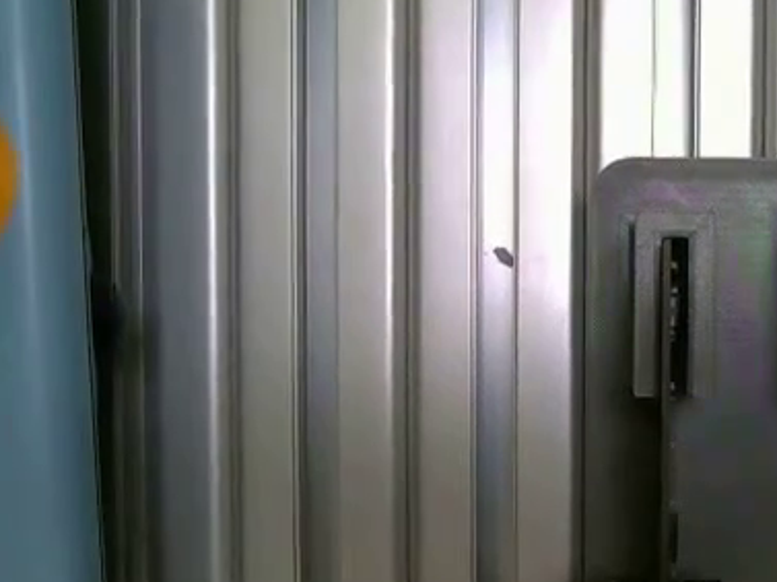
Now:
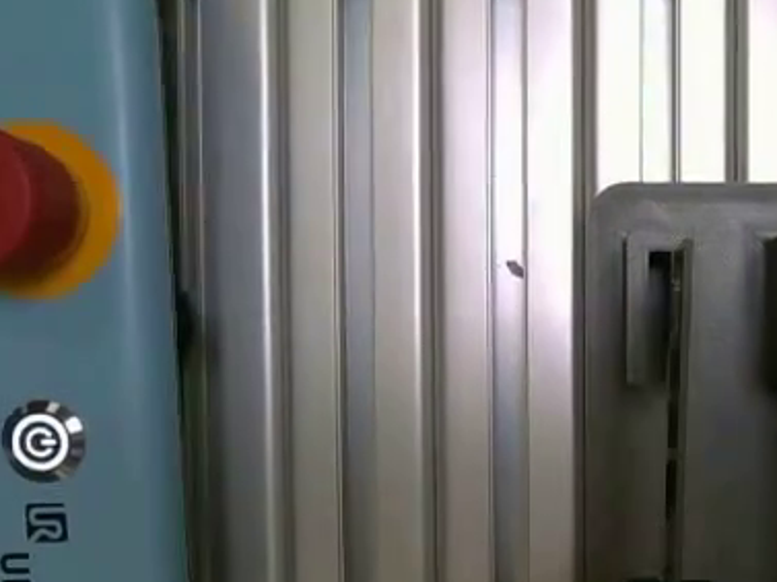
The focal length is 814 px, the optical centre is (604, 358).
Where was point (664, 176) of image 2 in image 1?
[679, 150]
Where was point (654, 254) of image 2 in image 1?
[667, 241]
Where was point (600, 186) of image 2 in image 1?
[605, 161]
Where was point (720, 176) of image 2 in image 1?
[745, 150]
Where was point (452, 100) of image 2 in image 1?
[432, 57]
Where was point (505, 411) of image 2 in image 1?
[491, 418]
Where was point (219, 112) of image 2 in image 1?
[159, 69]
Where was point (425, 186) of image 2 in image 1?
[399, 158]
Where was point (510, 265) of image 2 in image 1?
[498, 252]
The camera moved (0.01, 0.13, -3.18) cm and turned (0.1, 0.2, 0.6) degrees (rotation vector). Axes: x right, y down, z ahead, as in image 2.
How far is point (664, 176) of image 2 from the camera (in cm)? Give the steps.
Same point in image 1: (679, 150)
Lens distortion: small
Without the rotation = (679, 150) rotated by (-0.1, -0.2, -0.6) degrees = (674, 151)
Shift in y = 151 - 176 = -25 px
Pixels from centre = 151 - 358 = -207 px
Depth = (focal length * move down - pixels from centre * move ahead) / shift = (814 * 0.13 - (-207) * (-3.18)) / (-25) = (105.82 - 658.26) / (-25) = -552.44 / (-25) = 22.1 cm
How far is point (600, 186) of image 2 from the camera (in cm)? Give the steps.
Same point in image 1: (605, 161)
Lens distortion: small
Without the rotation = (605, 161) rotated by (-0.1, -0.2, -0.6) degrees = (600, 163)
Shift in y = 163 - 186 = -23 px
Pixels from centre = 163 - 358 = -195 px
Depth = (focal length * move down - pixels from centre * move ahead) / shift = (814 * 0.13 - (-195) * (-3.18)) / (-23) = (105.82 - 620.1) / (-23) = -514.28 / (-23) = 22.4 cm
